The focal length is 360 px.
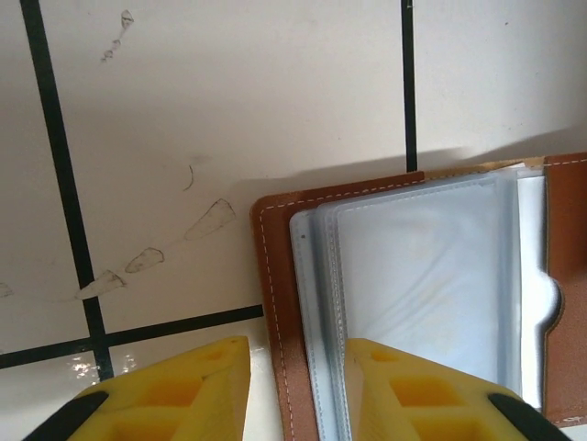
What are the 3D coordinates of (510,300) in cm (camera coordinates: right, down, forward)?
(7.4, 2.6, 12.1)

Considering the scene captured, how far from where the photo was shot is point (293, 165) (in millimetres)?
107

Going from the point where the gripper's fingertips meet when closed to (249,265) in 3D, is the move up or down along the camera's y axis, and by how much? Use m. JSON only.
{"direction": "up", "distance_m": 0.021}

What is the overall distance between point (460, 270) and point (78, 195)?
0.365 feet

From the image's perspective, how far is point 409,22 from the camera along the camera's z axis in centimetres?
10.9

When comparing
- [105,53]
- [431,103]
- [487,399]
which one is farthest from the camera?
[431,103]

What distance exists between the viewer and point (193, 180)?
0.327 ft

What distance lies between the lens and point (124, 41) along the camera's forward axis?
3.54 inches

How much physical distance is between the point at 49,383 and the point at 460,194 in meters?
0.127

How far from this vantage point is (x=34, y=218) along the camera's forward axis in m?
0.090

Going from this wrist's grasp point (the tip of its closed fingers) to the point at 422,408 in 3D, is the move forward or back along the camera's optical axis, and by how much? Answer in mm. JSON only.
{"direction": "back", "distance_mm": 35}

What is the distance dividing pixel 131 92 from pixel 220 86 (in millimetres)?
23

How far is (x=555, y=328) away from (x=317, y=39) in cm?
12.9

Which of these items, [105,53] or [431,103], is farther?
[431,103]

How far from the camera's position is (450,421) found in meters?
0.057

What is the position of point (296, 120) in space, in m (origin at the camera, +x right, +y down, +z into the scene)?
(0.001, -0.029, 0.105)

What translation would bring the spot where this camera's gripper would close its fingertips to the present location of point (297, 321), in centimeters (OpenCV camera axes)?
(0.0, -0.6, 1.2)

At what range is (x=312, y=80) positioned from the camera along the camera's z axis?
0.342 ft

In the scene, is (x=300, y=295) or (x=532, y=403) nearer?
(x=300, y=295)

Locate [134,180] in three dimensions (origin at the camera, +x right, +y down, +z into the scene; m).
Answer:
(-0.042, -0.011, 0.095)

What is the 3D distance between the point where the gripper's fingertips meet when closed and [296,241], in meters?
0.030

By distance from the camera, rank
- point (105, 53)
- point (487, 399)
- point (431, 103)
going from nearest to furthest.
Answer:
1. point (487, 399)
2. point (105, 53)
3. point (431, 103)

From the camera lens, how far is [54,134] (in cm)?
8.9

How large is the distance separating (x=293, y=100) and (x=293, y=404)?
0.091 meters

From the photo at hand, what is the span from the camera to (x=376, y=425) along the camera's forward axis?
0.061 meters

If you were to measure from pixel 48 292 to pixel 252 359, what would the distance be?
60 millimetres
